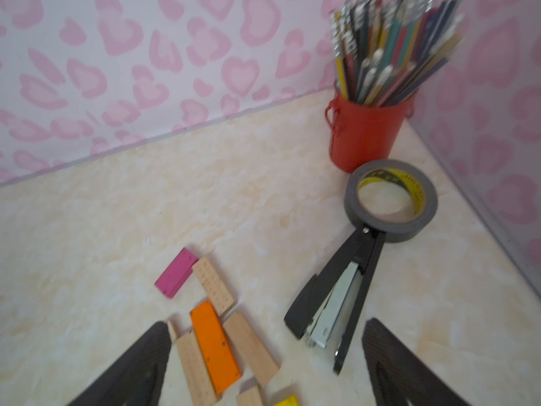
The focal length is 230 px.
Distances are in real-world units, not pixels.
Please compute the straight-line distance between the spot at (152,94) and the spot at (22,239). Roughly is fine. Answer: 34 cm
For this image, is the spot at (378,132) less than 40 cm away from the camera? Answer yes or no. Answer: yes
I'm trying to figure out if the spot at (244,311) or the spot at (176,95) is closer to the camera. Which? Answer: the spot at (244,311)
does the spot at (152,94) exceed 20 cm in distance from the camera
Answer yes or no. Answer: yes
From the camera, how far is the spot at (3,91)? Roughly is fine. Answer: 37 cm
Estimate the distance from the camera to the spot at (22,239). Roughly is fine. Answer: 40 cm
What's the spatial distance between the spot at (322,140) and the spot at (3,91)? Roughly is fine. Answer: 55 cm
